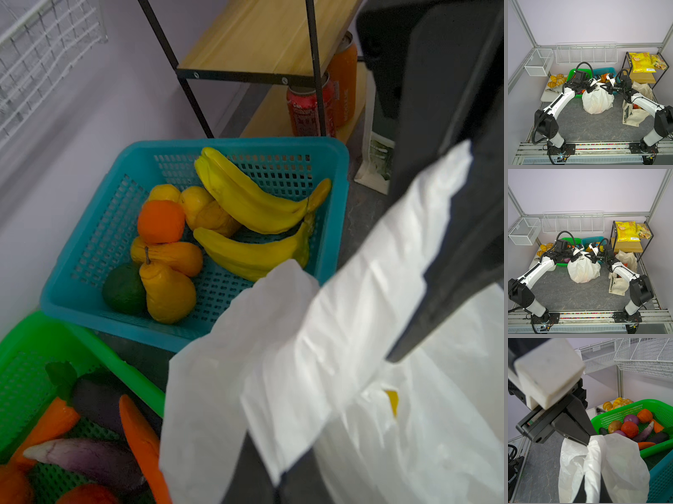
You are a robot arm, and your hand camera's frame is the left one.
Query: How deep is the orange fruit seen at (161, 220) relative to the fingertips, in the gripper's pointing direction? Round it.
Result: roughly 31 centimeters
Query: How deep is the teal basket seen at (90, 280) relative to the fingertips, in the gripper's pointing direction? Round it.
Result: roughly 28 centimeters
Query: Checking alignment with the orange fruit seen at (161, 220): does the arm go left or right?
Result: left
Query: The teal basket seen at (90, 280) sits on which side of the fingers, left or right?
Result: left
